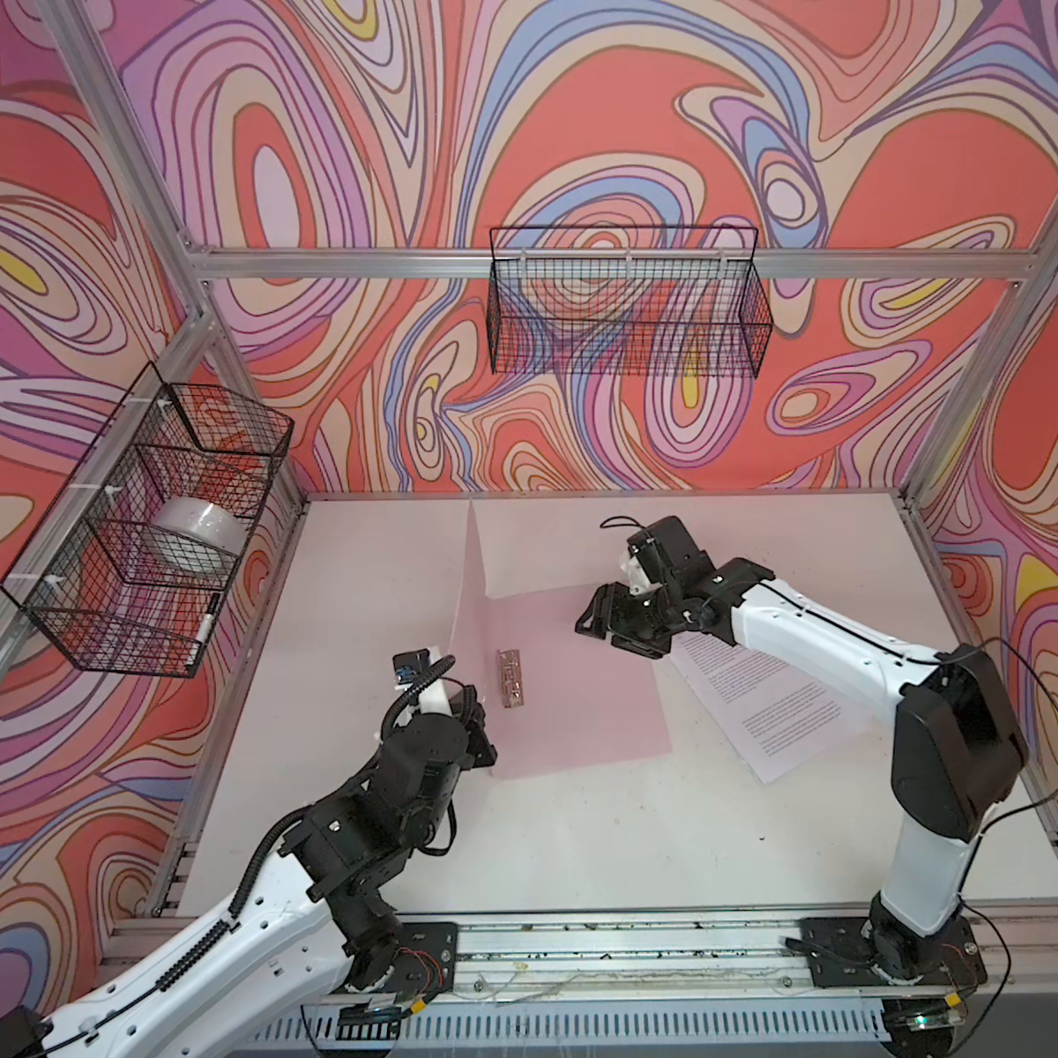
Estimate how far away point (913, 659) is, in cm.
51.7
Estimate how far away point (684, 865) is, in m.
0.82
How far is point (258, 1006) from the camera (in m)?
0.55
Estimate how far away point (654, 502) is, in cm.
126.9
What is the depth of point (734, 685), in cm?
97.8
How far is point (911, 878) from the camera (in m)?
0.61
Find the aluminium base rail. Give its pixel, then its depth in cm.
(720, 978), 73.5 cm
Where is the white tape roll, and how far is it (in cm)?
(189, 532), 72.5 cm
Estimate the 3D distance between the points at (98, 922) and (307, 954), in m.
0.33
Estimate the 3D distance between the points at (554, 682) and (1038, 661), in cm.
71.3
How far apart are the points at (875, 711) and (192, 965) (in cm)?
55.0
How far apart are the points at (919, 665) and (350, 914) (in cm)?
58.9
